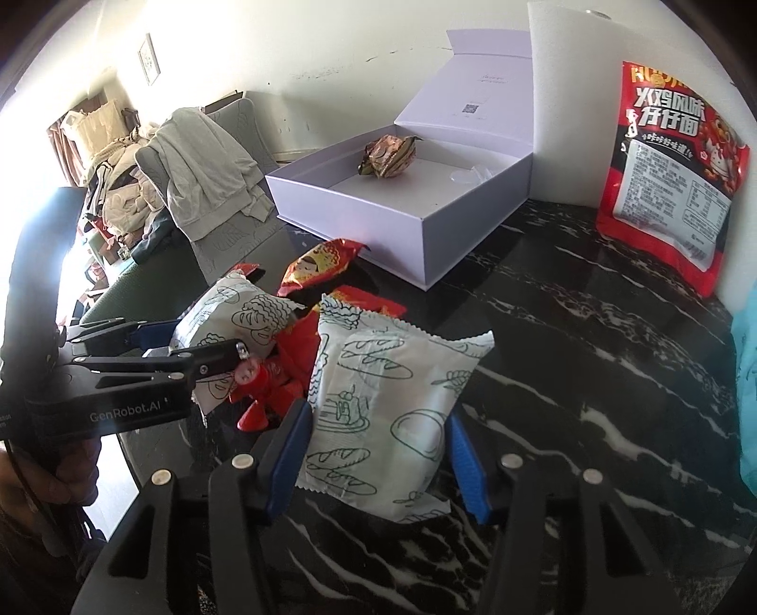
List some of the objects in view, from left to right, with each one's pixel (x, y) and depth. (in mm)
- gray sweatshirt: [212, 178]; 669 mm
- gray chair: [230, 242]; 744 mm
- red snack packet: [297, 344]; 169 mm
- red snack packet: [327, 259]; 212 mm
- brown snack packet: [387, 156]; 298 mm
- white foam sheet: [426, 186]; 312 mm
- lavender cardboard box: [470, 171]; 329 mm

